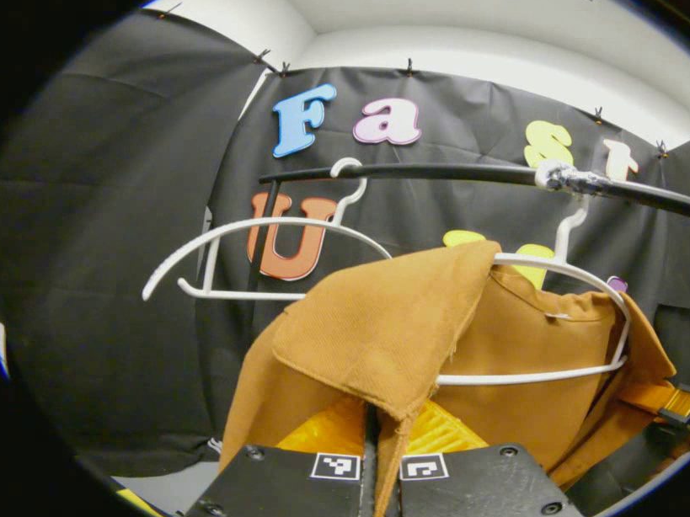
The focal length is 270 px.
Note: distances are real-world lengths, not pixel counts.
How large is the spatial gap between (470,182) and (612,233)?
0.495 meters

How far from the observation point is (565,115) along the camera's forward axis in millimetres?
517

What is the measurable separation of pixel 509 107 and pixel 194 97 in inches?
40.00

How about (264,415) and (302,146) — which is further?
(302,146)

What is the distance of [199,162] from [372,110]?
55.6cm

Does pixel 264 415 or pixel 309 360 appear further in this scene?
pixel 264 415

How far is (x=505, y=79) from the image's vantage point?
23.16 inches

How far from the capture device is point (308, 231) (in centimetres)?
69.7

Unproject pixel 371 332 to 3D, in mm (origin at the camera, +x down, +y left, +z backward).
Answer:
(35, -11, -106)

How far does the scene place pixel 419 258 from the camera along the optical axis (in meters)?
0.137

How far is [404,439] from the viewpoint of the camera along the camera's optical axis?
7.2 centimetres

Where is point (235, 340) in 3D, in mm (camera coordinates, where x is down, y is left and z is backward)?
(283, 350, -751)

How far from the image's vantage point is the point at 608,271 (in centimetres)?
48.6

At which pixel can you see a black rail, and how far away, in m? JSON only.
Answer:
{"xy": [453, 173], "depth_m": 0.189}

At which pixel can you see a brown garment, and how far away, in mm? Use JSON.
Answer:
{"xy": [386, 336], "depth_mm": 103}

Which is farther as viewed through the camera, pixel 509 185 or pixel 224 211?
pixel 224 211

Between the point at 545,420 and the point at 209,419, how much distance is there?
1.106 meters

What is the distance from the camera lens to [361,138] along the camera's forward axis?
690 millimetres

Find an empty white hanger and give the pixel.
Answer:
(243,235)

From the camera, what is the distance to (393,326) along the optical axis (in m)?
0.106
